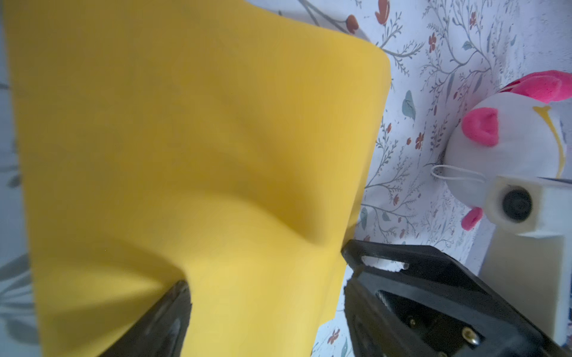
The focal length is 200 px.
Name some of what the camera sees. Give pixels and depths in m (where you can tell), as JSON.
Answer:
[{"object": "pink-and-white plush toy", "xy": [511, 130]}, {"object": "sheet", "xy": [185, 139], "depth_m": 0.081}]

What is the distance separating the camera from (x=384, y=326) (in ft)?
0.21

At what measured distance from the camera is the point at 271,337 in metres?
0.14

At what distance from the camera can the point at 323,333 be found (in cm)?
18.2

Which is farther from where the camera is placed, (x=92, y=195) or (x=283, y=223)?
(x=283, y=223)

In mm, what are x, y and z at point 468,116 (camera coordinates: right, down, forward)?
(199, -57, 199)

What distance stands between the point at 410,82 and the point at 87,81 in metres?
0.21

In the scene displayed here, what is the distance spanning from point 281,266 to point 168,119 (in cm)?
10.1

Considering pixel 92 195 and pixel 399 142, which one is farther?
pixel 399 142

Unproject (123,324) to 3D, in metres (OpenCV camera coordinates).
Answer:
(-0.061, 0.058, 0.084)

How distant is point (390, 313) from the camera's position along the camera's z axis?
0.228ft

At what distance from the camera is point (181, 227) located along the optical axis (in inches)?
3.48

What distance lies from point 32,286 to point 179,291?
0.05 metres

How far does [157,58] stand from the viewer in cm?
7.0

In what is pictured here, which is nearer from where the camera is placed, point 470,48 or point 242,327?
point 242,327

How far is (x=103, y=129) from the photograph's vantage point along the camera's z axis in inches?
2.63

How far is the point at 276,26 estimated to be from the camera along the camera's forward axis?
0.09 meters

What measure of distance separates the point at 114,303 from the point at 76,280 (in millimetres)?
17
